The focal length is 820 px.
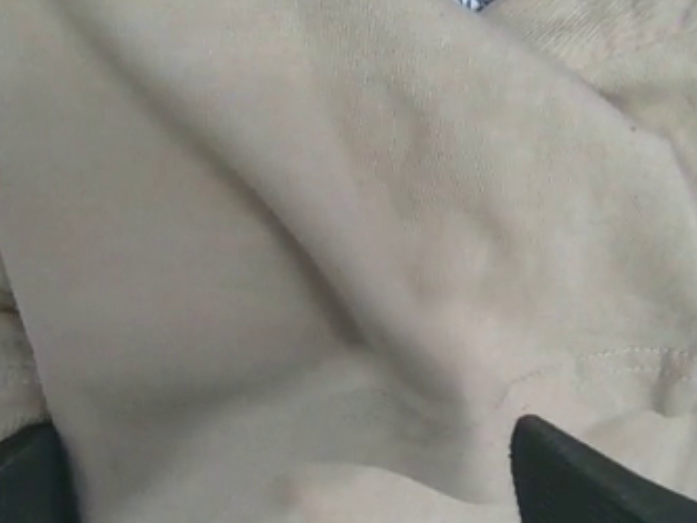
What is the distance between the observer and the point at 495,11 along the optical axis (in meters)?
0.159

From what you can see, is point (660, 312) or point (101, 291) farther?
point (660, 312)

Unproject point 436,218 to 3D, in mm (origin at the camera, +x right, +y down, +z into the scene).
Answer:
(17, -8, 159)

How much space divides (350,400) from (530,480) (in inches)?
1.58

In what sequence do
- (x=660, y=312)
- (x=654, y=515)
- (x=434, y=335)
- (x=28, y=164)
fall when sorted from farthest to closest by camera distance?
(x=660, y=312) > (x=434, y=335) > (x=28, y=164) > (x=654, y=515)

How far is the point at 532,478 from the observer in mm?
138

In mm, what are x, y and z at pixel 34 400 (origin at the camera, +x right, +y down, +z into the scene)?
(-61, 27, 154)

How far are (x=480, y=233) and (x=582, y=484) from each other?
6.1cm

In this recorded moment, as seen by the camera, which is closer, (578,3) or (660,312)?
(578,3)

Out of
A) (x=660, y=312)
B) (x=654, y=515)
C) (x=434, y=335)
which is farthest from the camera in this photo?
(x=660, y=312)

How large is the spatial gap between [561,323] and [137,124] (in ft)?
0.320

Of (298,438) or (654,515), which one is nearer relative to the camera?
(654,515)

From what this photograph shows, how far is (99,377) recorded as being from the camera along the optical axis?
0.481ft

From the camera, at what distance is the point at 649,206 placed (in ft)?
0.556

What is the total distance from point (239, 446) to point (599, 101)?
94mm

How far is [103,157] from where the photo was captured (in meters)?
0.141

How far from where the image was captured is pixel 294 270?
6.13 inches

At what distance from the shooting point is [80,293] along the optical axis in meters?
0.145

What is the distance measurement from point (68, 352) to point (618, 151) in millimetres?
111

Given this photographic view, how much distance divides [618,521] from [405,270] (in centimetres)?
6.9

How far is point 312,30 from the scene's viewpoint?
14.0cm

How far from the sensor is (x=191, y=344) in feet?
0.498

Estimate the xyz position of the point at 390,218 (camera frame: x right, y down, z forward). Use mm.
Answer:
(8, -8, 156)
